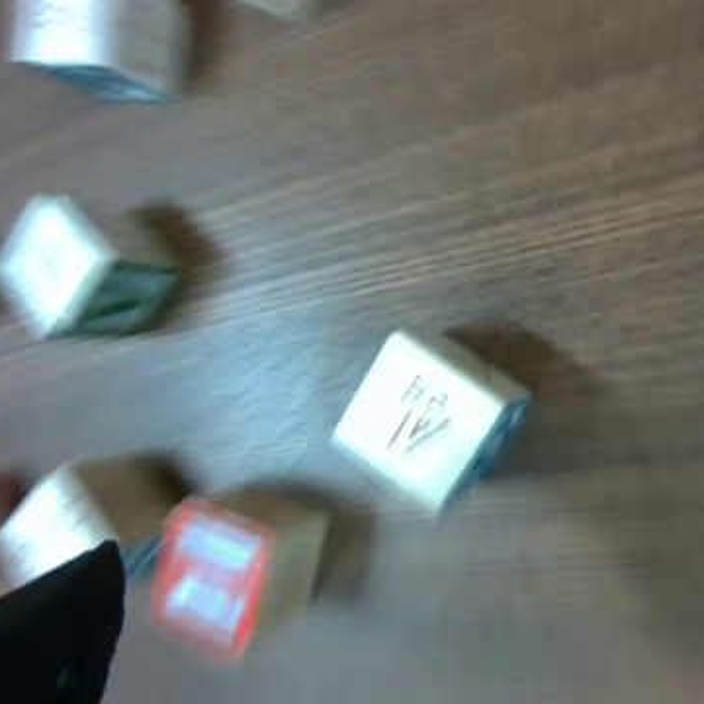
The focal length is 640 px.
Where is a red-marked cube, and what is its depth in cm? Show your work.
Location: (229, 568)
Endpoints: (159, 552), (312, 592)
Span in pixels = √((312 − 159)² + (592 − 552)²) = 158 px
True span ≈ 4.2 cm
Distance from the camera = focal length × true span / span in pixels = 640 × 4.2 / 158 = 17.0 cm
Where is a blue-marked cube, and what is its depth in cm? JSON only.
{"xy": [431, 415], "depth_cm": 13.7}
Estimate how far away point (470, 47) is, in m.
0.165
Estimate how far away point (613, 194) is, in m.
0.152
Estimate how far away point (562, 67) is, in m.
0.156
